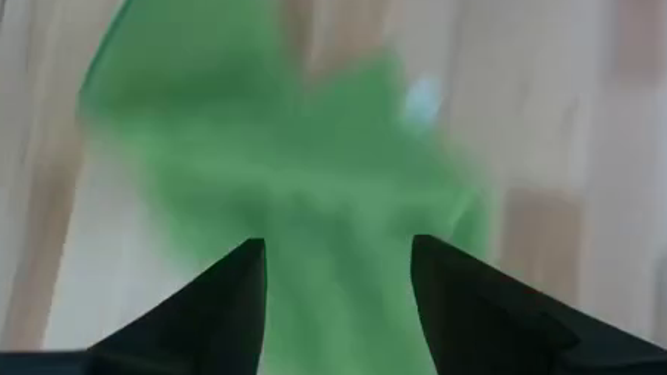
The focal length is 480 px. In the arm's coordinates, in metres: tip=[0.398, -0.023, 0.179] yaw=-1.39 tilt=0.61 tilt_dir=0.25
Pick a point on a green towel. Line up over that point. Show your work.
Green towel: pixel (279, 161)
Spot straight below the gripper: (324, 283)
Gap right in the picture ≈ -0.027 m
Gap up in the picture ≈ 0.074 m
Picture right, in the arm's axes = (cos(yaw), sin(yaw)) = (cos(-1.39), sin(-1.39)) = (0.180, -0.984)
Picture up, in the arm's axes = (-sin(yaw), cos(yaw)) = (0.984, 0.180)
Move = gap right · picture right + gap up · picture up = -0.027 · (0.180, -0.984) + 0.074 · (0.984, 0.180) = (0.068, 0.040) m
Goal = tip + move = (0.398, -0.023) + (0.068, 0.040) = (0.466, 0.017) m
Length of the move = √(0.068² + 0.040²) = 0.079 m
Already lined up (within 0.02 m)? 0.079 ≥ 0.02, so no
